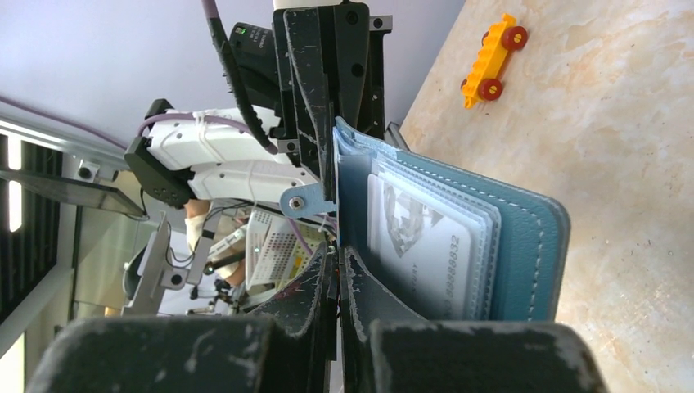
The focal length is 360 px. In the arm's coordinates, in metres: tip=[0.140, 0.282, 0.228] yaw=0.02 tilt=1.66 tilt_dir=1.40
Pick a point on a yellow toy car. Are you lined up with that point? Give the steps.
Yellow toy car: pixel (504, 40)
Going straight down, the gripper lands at: (674, 357)
Offset right in the picture ≈ 0.082 m, after correcting for the viewing angle (in raw pixels, the point is left of the landing spot)
Offset up in the picture ≈ 0.351 m
Picture right, in the arm's axes = (cos(yaw), sin(yaw)) = (cos(0.02), sin(0.02)) = (1.000, 0.020)
Picture up, in the arm's axes = (-sin(yaw), cos(yaw)) = (-0.020, 1.000)
Move = offset right · picture right + offset up · picture up = 0.082 · (1.000, 0.020) + 0.351 · (-0.020, 1.000) = (0.075, 0.353) m
Goal = tip + move = (0.140, 0.282) + (0.075, 0.353) = (0.215, 0.635) m
Length of the move = √(0.075² + 0.353²) = 0.361 m
Lined up (within 0.02 m)? 0.361 ≥ 0.02, so no
